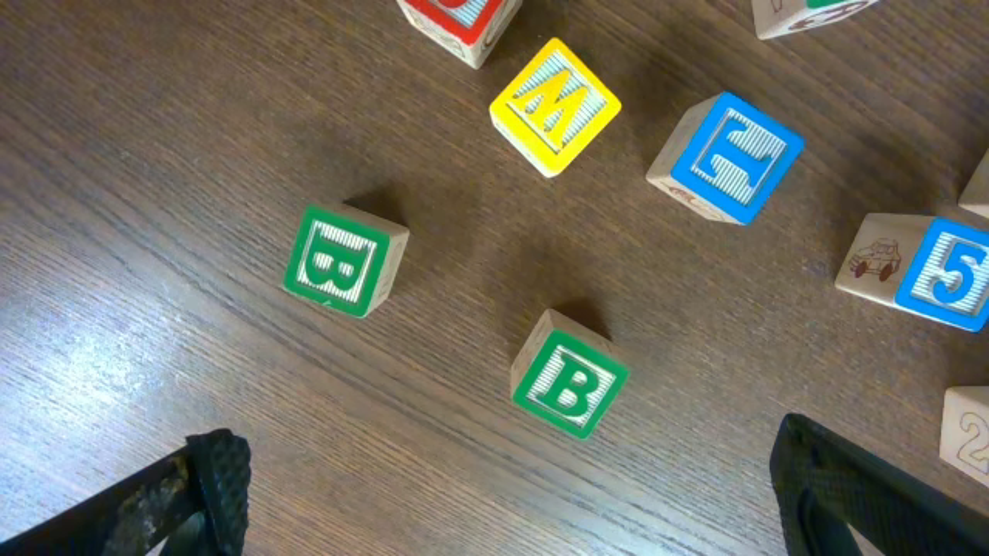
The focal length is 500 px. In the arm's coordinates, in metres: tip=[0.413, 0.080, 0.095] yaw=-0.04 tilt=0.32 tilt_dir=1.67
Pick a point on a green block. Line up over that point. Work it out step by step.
Green block: pixel (572, 380)
Spot straight below the gripper: (505, 329)
Gap right in the picture ≈ 0.024 m
Gap up in the picture ≈ -0.010 m
Picture right, in the arm's axes = (cos(yaw), sin(yaw)) = (cos(-0.04), sin(-0.04)) = (0.999, -0.040)
Picture up, in the arm's axes = (-sin(yaw), cos(yaw)) = (0.040, 0.999)
Move = gap right · picture right + gap up · picture up = 0.024 · (0.999, -0.040) + (-0.010) · (0.040, 0.999) = (0.024, -0.011) m
Target = tip + move = (0.413, 0.080) + (0.024, -0.011) = (0.437, 0.069) m
Distance to move = √(0.024² + (-0.011)²) = 0.026 m
Lined up before moving (within 0.02 m)? 0.026 ≥ 0.02, so no
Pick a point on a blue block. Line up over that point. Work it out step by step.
Blue block: pixel (739, 155)
Spot straight below the gripper: (505, 329)
Gap right in the picture ≈ 0.072 m
Gap up in the picture ≈ 0.064 m
Picture right, in the arm's axes = (cos(yaw), sin(yaw)) = (cos(-0.04), sin(-0.04)) = (0.999, -0.040)
Picture up, in the arm's axes = (-sin(yaw), cos(yaw)) = (0.040, 0.999)
Move = gap right · picture right + gap up · picture up = 0.072 · (0.999, -0.040) + 0.064 · (0.040, 0.999) = (0.074, 0.061) m
Target = tip + move = (0.413, 0.080) + (0.074, 0.061) = (0.487, 0.141) m
Distance to move = √(0.074² + 0.061²) = 0.096 m
Lined up before moving (within 0.02 m)? 0.096 ≥ 0.02, so no
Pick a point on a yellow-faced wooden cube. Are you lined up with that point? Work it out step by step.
Yellow-faced wooden cube: pixel (553, 107)
Spot straight below the gripper: (505, 329)
Gap right in the picture ≈ 0.015 m
Gap up in the picture ≈ 0.077 m
Picture right, in the arm's axes = (cos(yaw), sin(yaw)) = (cos(-0.04), sin(-0.04)) = (0.999, -0.040)
Picture up, in the arm's axes = (-sin(yaw), cos(yaw)) = (0.040, 0.999)
Move = gap right · picture right + gap up · picture up = 0.015 · (0.999, -0.040) + 0.077 · (0.040, 0.999) = (0.018, 0.076) m
Target = tip + move = (0.413, 0.080) + (0.018, 0.076) = (0.431, 0.156) m
Distance to move = √(0.018² + 0.076²) = 0.078 m
Lined up (within 0.02 m)? 0.078 ≥ 0.02, so no
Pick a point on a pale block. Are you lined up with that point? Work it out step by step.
Pale block: pixel (966, 400)
Spot straight below the gripper: (505, 329)
Gap right in the picture ≈ 0.173 m
Gap up in the picture ≈ -0.022 m
Picture right, in the arm's axes = (cos(yaw), sin(yaw)) = (cos(-0.04), sin(-0.04)) = (0.999, -0.040)
Picture up, in the arm's axes = (-sin(yaw), cos(yaw)) = (0.040, 0.999)
Move = gap right · picture right + gap up · picture up = 0.173 · (0.999, -0.040) + (-0.022) · (0.040, 0.999) = (0.172, -0.029) m
Target = tip + move = (0.413, 0.080) + (0.172, -0.029) = (0.585, 0.051) m
Distance to move = √(0.172² + (-0.029)²) = 0.174 m
Lined up (within 0.02 m)? 0.174 ≥ 0.02, so no
